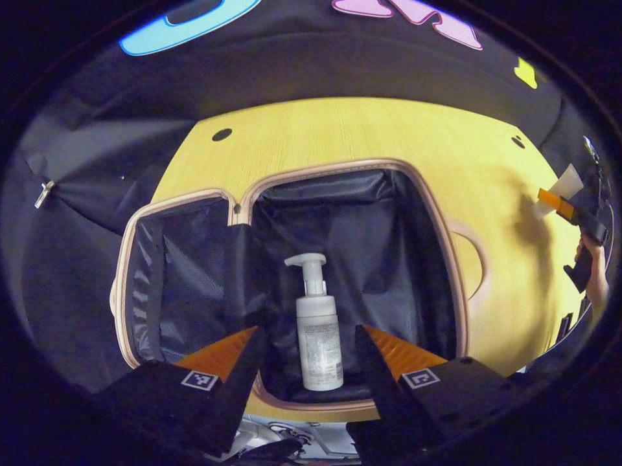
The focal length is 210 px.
Give me the range from the camera to the white pump bottle. Give it in cm. A rough figure will do.
19 cm.
Find a wooden table. Give the pixel, then the depth in cm.
x=347, y=129, 40 cm
Can the camera see the suitcase right now? (yes/no)
Yes.
The spot at x=339, y=173 and the spot at x=412, y=186: distance in cm? A rough figure will do.
10 cm.
